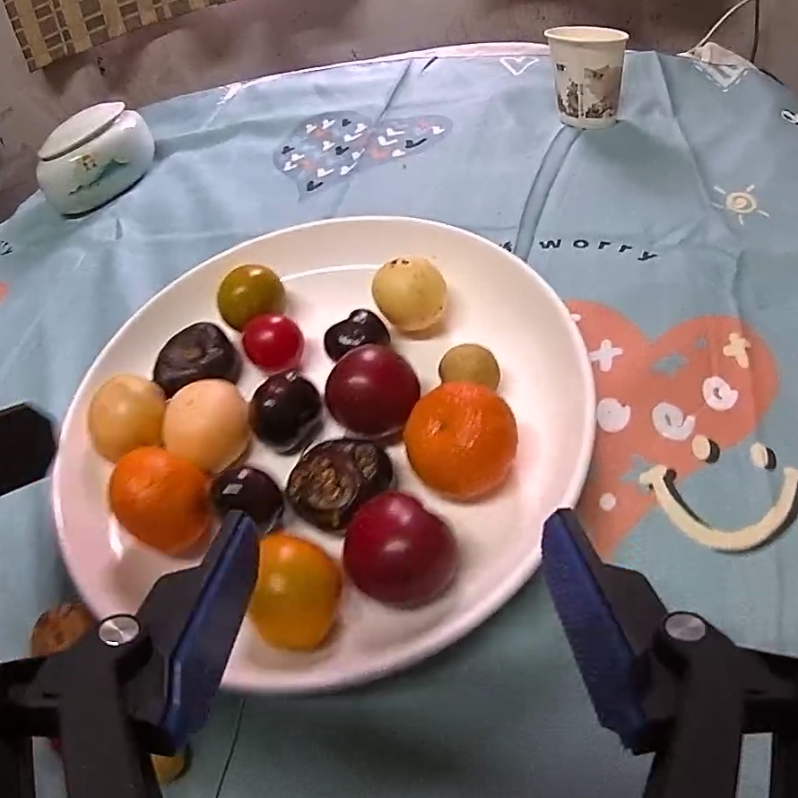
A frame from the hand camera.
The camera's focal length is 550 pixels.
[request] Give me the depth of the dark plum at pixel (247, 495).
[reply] 8.2 inches.
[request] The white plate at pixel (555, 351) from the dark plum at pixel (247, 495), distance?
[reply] 5.7 inches.
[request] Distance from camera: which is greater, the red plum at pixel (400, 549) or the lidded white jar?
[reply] The lidded white jar.
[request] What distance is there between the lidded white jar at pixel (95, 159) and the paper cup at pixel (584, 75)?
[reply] 18.3 inches.
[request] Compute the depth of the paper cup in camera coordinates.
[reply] 15.3 inches.
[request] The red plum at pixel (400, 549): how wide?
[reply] 1.6 inches.
